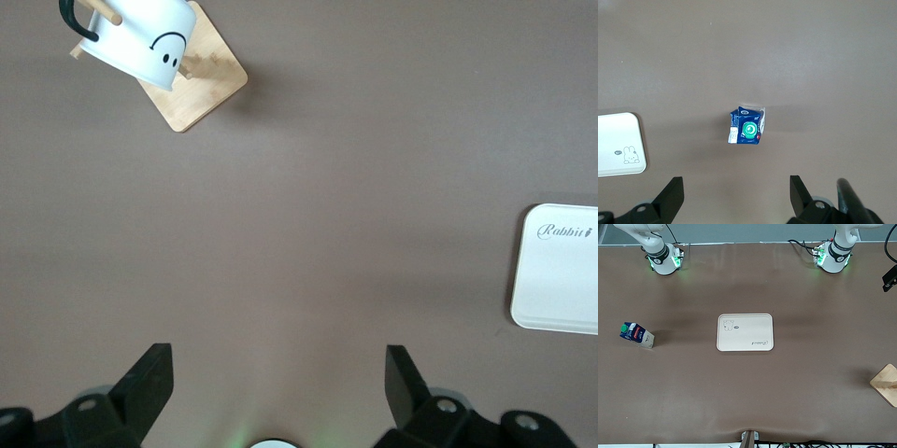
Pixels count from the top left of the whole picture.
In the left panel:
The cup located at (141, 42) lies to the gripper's left.
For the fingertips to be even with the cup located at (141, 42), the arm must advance 186 millimetres.
